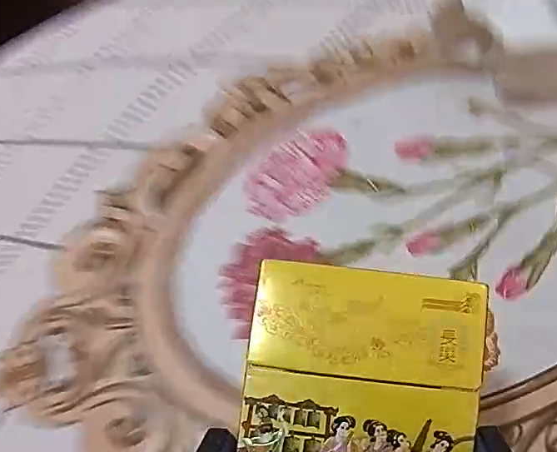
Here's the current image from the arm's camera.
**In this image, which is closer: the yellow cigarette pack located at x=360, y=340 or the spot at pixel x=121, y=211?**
yellow cigarette pack located at x=360, y=340

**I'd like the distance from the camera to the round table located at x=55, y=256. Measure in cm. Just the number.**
23.1

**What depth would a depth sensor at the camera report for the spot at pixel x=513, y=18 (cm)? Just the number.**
20.6

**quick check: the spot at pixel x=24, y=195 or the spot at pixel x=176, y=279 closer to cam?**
spot at pixel x=176, y=279

